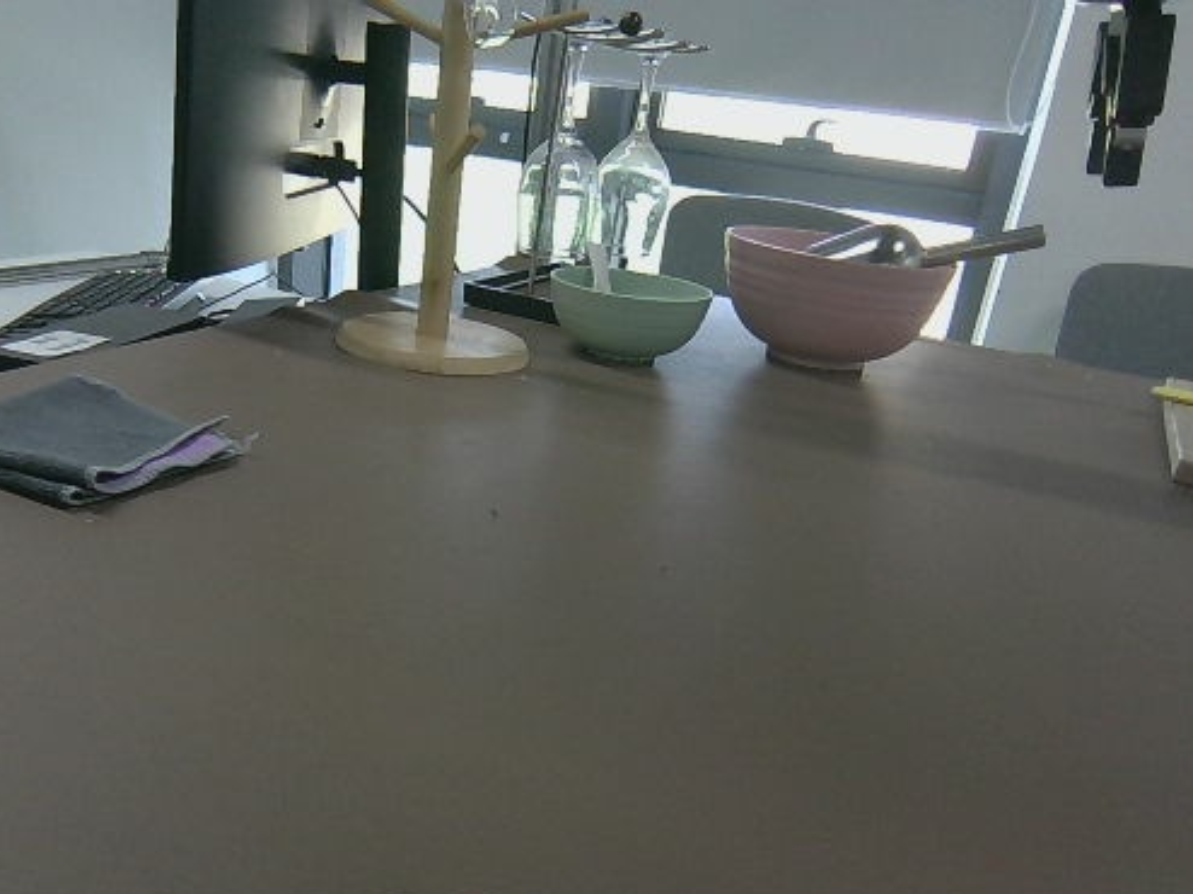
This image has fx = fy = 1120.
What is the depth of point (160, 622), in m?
0.428
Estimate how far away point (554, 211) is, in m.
1.157
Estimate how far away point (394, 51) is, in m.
1.025
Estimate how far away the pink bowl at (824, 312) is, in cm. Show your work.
Actual size ≈ 16.3 cm
Edge pixels: (728, 278), (920, 326)
Apparent size = √((920 − 728)² + (326 − 278)²) = 198 px
Distance = focal length × actual size / apparent size = 1120 × 16.3 / 198 = 92.2 cm
